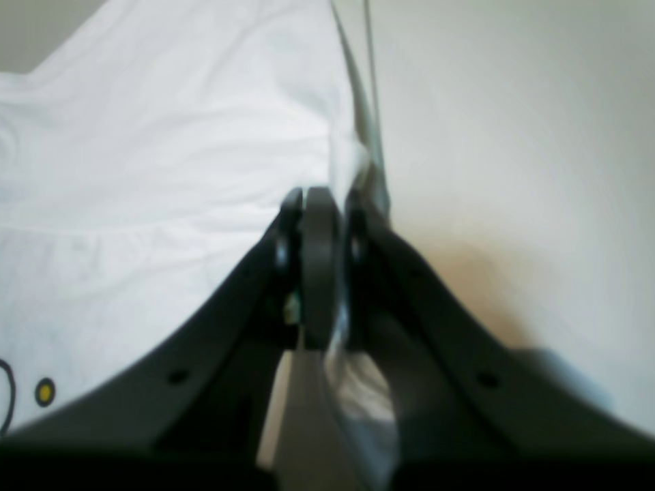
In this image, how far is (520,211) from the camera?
0.099 m

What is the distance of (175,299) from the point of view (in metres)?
0.130

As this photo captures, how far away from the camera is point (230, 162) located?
0.422ft

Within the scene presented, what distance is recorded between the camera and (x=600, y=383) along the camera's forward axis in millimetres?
87

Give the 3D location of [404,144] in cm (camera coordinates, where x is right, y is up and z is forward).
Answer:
(2.3, 3.1, 11.4)

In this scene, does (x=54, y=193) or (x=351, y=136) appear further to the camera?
(x=54, y=193)

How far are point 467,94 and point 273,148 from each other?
0.204 feet

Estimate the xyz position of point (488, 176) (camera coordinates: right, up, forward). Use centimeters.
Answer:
(4.5, 1.9, 10.4)

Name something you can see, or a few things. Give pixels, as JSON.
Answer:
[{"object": "T-shirt", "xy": [132, 170]}]

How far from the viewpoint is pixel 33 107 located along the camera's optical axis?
180 mm

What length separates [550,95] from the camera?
102mm

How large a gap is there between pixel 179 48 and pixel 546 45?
13.5cm

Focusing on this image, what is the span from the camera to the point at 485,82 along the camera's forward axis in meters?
0.109

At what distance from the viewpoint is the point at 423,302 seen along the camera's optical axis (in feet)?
0.242

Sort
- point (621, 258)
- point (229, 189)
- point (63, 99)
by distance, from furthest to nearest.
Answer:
point (63, 99) → point (229, 189) → point (621, 258)

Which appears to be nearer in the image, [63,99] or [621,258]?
[621,258]

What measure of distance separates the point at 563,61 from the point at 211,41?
12.3cm

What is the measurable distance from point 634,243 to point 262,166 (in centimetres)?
10.6
